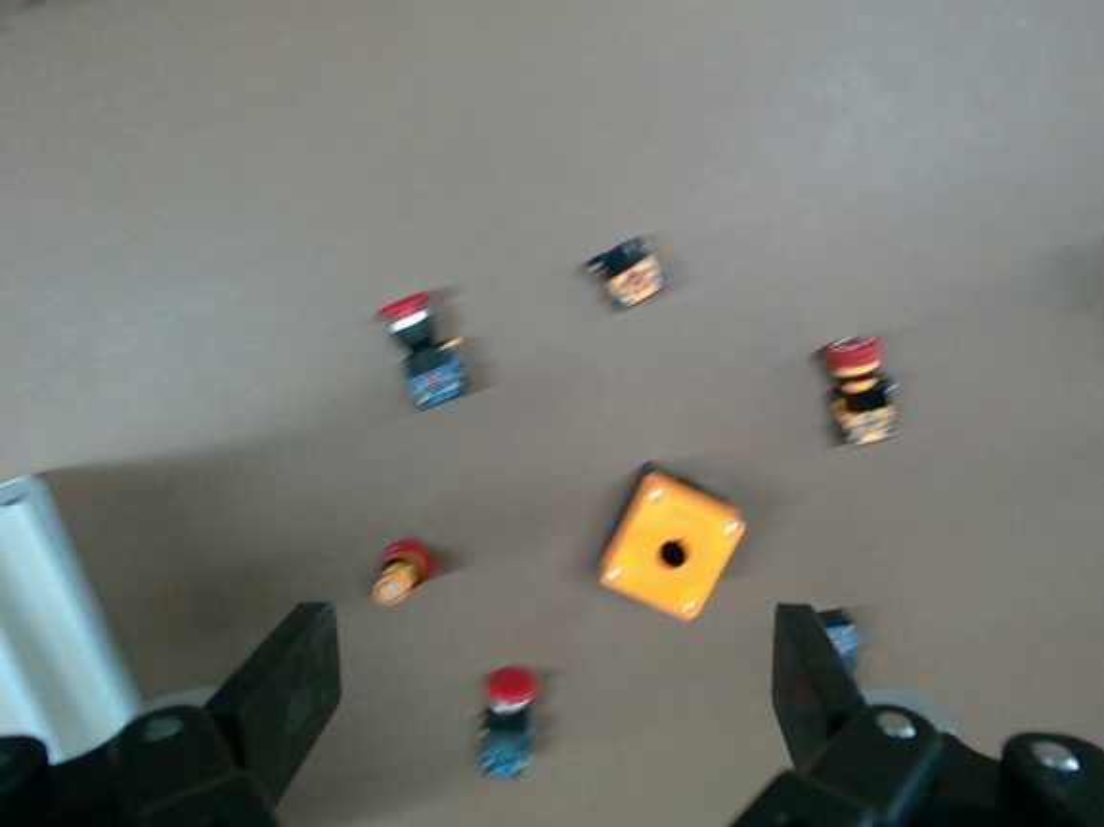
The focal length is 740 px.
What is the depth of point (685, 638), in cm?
59.1
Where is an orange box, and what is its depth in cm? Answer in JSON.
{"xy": [678, 535], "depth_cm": 50.8}
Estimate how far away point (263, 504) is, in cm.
56.2
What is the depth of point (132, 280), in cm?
53.0
